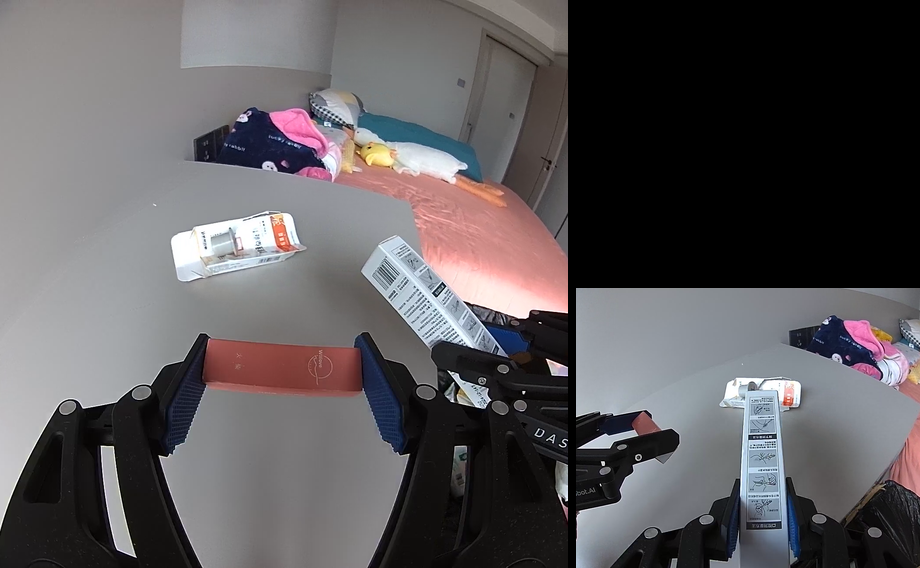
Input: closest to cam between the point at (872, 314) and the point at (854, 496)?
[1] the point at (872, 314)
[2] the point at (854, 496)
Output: [2] the point at (854, 496)
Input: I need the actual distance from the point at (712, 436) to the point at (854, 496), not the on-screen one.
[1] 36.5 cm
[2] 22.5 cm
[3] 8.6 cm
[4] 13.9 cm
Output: [2] 22.5 cm
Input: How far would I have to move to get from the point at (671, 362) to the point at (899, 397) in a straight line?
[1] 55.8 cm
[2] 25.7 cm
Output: [1] 55.8 cm
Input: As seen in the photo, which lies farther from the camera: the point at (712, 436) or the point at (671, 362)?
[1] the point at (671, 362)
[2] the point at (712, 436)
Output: [1] the point at (671, 362)
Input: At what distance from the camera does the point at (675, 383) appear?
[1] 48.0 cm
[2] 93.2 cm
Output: [1] 48.0 cm
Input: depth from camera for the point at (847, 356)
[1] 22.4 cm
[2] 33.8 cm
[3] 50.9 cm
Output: [3] 50.9 cm
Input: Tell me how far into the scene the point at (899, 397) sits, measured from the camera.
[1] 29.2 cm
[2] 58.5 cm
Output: [1] 29.2 cm
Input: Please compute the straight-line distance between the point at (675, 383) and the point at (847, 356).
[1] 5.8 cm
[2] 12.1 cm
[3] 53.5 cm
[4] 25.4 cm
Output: [3] 53.5 cm
